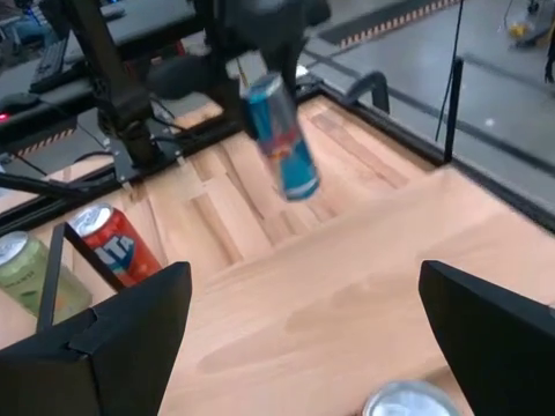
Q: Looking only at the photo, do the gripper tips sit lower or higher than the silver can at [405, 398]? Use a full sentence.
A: The gripper tips are higher in the photo.
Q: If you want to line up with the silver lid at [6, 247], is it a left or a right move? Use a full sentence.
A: The side of the gripper that the silver lid at [6, 247] is on is the left.
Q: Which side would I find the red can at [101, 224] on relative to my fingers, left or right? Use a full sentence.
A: With respect to the fingers, the red can at [101, 224] is located on the left.
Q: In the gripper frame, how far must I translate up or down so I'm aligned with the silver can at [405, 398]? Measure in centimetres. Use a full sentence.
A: The end-effector-frame vertical offset from the gripper line to the silver can at [405, 398] comes out to 11.8 centimetres down.
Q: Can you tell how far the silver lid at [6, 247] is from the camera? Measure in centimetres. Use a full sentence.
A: The z-distance from the camera to the silver lid at [6, 247] is 41.8 centimetres.
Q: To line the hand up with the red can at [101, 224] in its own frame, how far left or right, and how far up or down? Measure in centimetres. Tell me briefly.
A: Shift 20.2 centimetres left and 10.3 centimetres down.
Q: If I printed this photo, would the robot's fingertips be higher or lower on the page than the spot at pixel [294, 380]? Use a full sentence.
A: The robot's fingertips are higher in the photo.
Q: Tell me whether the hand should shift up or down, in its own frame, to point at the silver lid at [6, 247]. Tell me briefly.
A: Go down.
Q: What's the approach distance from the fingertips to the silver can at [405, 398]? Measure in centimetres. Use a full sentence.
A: The approach depth from the fingertips to the silver can at [405, 398] is about 6.5 centimetres.
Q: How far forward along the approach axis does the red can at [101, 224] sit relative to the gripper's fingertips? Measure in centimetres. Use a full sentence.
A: The along-axis distance from the fingertips to the red can at [101, 224] works out to 28.3 centimetres.
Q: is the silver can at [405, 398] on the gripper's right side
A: yes
